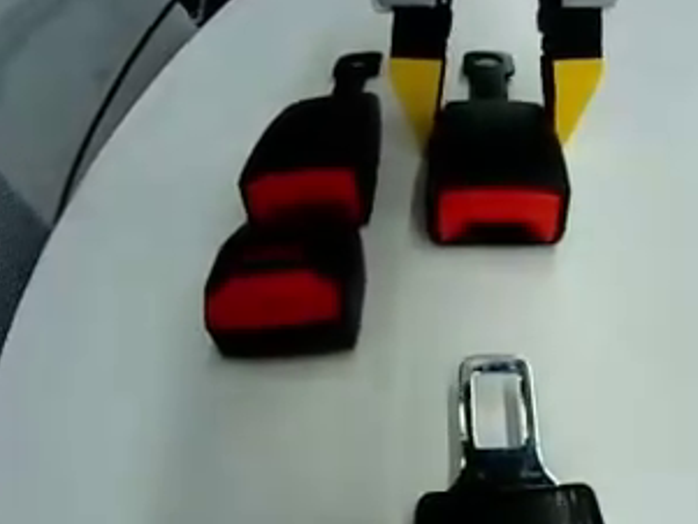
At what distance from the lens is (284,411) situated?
160 millimetres

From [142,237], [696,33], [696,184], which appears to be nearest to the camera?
[696,184]

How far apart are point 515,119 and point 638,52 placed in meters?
0.179

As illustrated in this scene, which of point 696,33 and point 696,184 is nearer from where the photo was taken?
point 696,184

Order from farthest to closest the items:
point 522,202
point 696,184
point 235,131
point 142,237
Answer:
point 235,131
point 142,237
point 696,184
point 522,202

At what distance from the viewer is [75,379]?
0.635ft

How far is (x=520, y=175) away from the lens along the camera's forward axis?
0.166 meters

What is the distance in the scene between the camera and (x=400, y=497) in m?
0.134

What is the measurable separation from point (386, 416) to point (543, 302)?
6.9 centimetres

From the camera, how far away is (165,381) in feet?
0.591

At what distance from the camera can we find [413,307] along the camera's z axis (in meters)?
0.175

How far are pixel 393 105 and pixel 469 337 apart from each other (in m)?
0.150

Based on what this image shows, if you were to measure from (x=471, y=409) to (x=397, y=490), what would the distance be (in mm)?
34

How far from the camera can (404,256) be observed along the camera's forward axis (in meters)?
0.191

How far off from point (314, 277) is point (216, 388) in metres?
0.057

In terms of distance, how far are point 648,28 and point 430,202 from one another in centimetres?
28.3

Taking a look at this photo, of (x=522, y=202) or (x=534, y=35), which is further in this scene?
(x=534, y=35)

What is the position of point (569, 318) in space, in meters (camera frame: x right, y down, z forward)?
(0.077, 0.019, 0.159)

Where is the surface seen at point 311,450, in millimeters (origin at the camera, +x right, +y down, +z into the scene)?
(-14, 59, 149)

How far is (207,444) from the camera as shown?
15.9cm

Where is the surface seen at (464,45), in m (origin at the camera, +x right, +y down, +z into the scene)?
(0.065, -0.147, 0.301)

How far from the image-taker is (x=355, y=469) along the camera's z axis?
14.2cm

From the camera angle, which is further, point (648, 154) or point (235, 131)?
point (235, 131)
